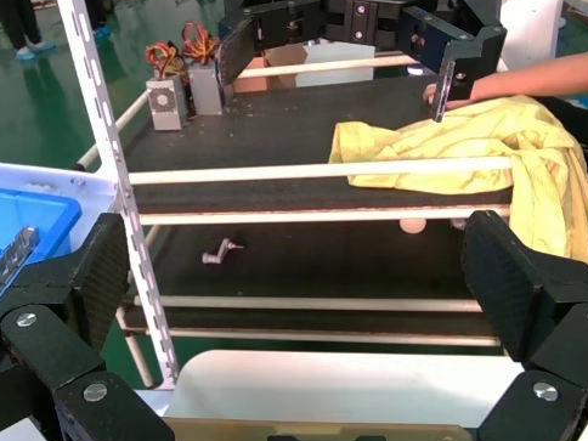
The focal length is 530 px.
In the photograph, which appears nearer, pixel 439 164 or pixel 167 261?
pixel 439 164

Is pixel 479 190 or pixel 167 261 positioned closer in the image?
pixel 479 190

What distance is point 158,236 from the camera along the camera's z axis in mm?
1701

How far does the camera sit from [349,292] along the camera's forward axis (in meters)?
1.487

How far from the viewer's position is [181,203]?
1.200 m

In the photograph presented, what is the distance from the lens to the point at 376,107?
1.522m

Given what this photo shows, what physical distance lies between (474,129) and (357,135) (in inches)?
10.47

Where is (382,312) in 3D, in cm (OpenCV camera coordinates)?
(23.5, 24.8, 145.1)

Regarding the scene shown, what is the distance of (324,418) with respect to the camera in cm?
75.0

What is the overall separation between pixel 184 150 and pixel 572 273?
4.348 ft

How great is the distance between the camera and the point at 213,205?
118.4cm

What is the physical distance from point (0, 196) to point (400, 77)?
144.3cm

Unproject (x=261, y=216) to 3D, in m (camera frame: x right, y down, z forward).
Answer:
(-0.073, -0.009, 1.180)

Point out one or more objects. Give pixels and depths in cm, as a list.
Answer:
- yellow cloth (501, 147): 114.3 cm

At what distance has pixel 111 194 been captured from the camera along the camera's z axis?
612 millimetres

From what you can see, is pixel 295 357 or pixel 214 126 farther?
pixel 214 126

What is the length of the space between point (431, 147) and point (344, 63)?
65.3 cm

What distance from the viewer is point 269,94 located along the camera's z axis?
5.532ft
